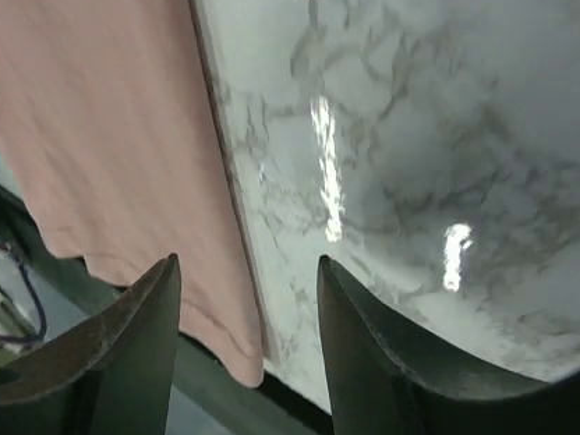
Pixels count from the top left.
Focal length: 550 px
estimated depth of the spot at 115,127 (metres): 0.207
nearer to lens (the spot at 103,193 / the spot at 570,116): spot at 570,116
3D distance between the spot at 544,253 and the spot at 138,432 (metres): 0.088
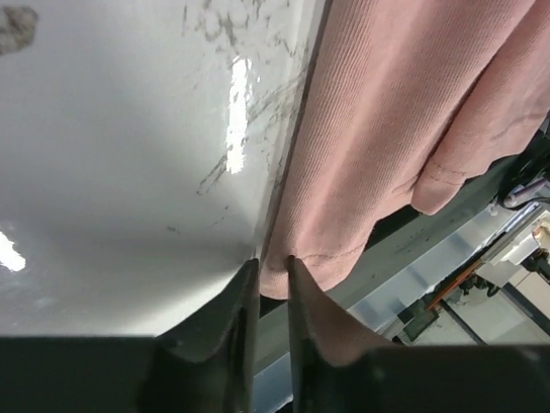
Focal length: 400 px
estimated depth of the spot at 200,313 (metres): 0.092
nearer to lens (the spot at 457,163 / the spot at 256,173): spot at 256,173
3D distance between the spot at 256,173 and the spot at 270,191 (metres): 0.014
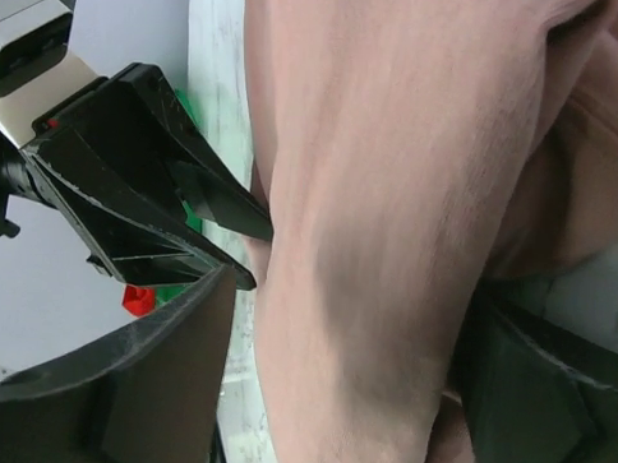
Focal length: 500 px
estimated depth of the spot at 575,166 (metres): 0.099
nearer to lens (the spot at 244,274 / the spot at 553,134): spot at 553,134
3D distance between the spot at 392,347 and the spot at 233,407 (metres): 0.445
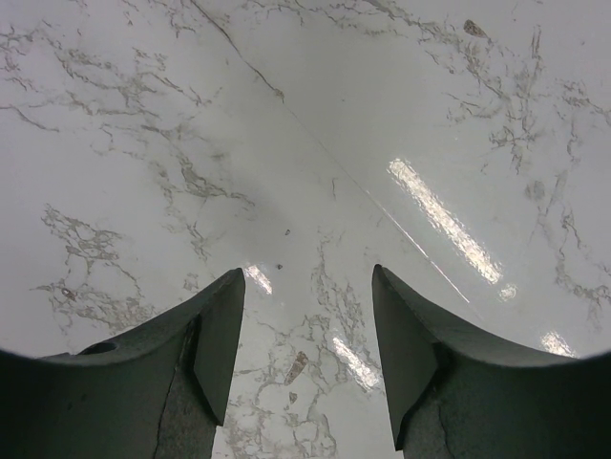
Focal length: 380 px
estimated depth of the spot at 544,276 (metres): 0.247
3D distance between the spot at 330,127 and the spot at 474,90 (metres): 0.090
